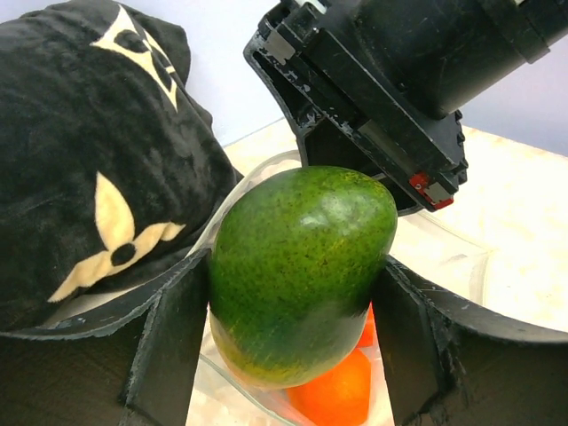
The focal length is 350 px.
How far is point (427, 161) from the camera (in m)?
0.125
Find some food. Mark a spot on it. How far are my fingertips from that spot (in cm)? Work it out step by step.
Where the fingertips would meet: pixel (290, 258), depth ≈ 14.9 cm
Food: pixel (303, 244), depth ≈ 10.5 cm
Ahead = object depth − fingertip depth = 10.5 − 14.9 = -4.4 cm
Right of the fingertips ≈ 0.3 cm
Down from the fingertips ≈ -1.0 cm
Total distance = √(ahead² + right² + down²) = √((-4.4)² + 0.3² + (-1.0)²) = 4.5 cm
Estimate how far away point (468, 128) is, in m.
0.699
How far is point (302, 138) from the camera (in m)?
0.153
